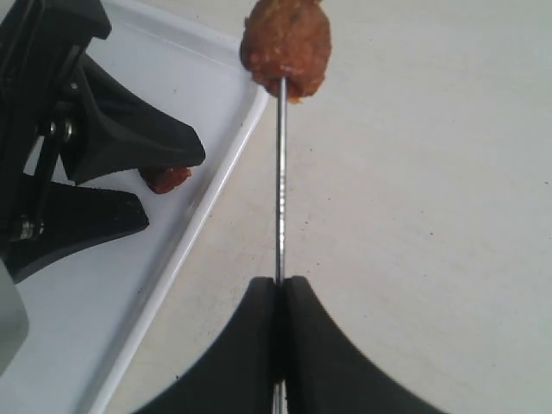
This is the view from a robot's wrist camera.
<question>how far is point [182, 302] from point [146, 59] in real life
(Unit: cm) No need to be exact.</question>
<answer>15 centimetres.</answer>
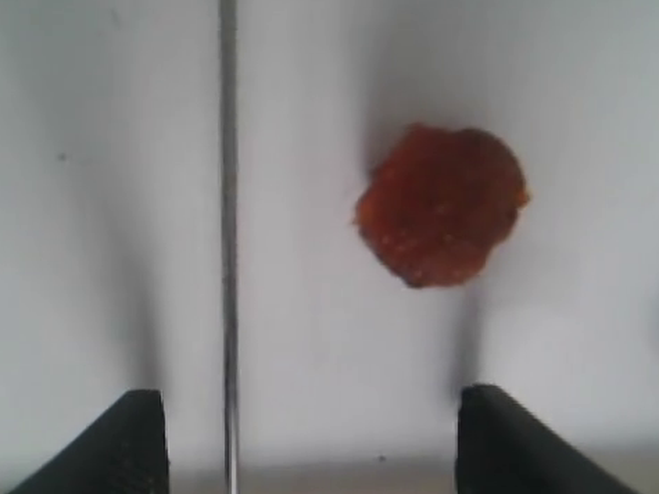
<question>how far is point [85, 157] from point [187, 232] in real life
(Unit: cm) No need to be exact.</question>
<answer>2 centimetres.</answer>
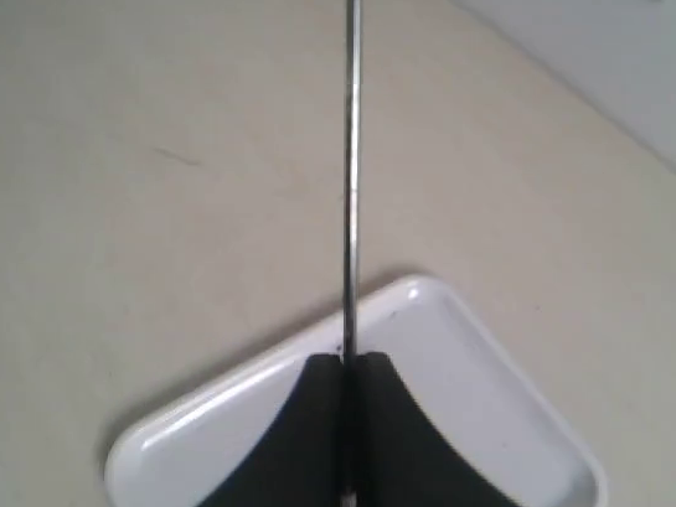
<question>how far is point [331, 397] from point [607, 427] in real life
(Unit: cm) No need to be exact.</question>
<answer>37 centimetres.</answer>
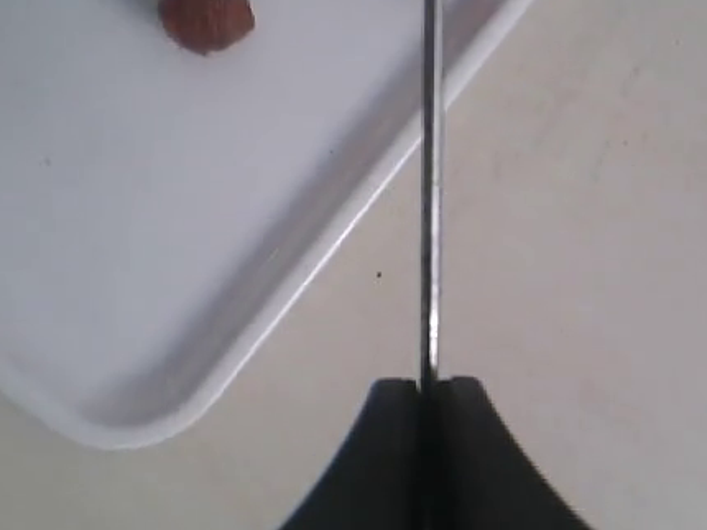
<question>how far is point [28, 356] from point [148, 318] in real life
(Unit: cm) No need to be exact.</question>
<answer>3 centimetres.</answer>
